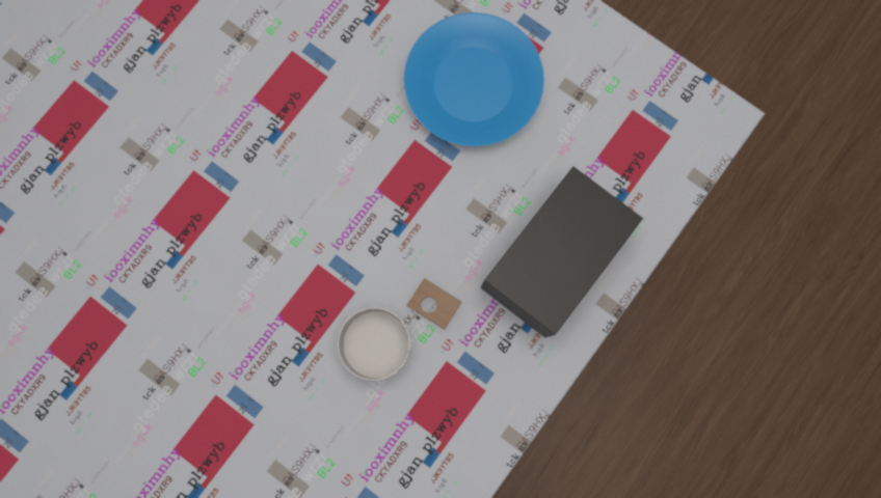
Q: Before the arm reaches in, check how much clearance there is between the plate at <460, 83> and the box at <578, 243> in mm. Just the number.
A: 92
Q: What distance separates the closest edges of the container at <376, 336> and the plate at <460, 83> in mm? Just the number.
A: 251
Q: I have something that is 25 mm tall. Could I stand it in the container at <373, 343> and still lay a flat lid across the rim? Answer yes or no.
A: Yes
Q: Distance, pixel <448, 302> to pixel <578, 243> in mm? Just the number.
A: 197
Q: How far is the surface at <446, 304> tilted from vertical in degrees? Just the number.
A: 90
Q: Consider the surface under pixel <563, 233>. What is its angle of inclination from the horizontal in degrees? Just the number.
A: 0
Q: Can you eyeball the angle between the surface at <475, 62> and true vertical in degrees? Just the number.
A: 90
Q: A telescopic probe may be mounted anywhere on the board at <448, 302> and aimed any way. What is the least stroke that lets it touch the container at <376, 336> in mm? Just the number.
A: 21
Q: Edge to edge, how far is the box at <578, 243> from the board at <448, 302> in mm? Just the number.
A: 32
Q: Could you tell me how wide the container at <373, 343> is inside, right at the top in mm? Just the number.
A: 92
